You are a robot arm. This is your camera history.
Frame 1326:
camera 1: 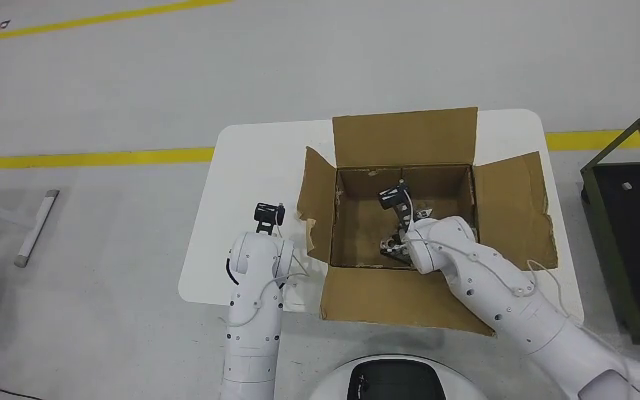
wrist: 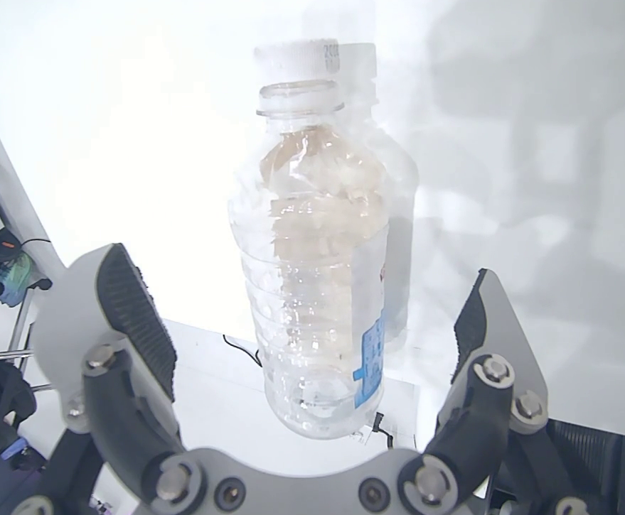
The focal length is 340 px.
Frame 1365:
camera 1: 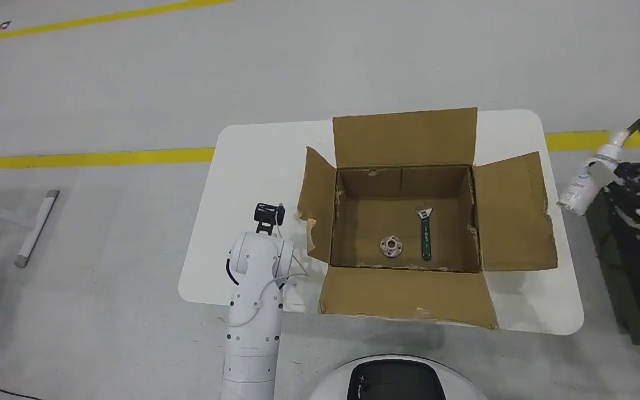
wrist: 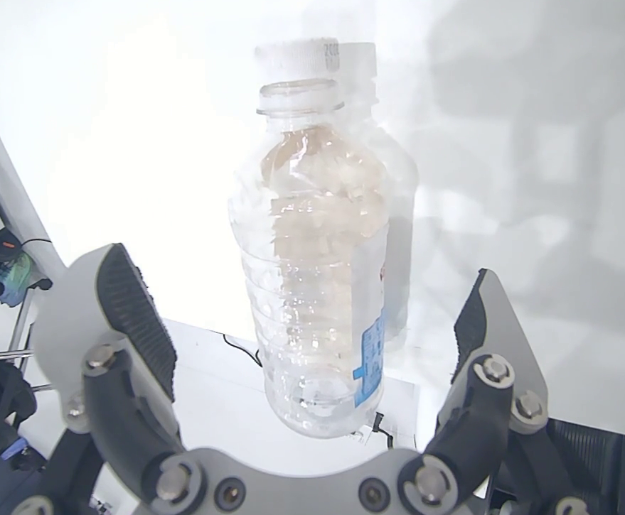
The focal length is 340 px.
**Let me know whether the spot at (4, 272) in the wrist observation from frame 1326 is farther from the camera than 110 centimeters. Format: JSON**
{"result": true}

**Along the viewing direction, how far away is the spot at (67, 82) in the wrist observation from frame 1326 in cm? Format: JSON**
{"result_cm": 19.4}

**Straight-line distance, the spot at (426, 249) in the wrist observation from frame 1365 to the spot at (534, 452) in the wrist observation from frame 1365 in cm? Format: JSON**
{"result_cm": 10.5}

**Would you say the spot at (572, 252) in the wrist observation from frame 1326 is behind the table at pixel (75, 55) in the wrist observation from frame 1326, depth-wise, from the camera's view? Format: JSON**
{"result": false}

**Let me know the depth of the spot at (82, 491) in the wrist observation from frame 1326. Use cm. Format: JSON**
{"result_cm": 6.6}

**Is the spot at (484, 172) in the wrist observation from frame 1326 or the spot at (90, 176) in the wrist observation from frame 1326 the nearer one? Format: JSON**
{"result": "spot at (484, 172) in the wrist observation from frame 1326"}

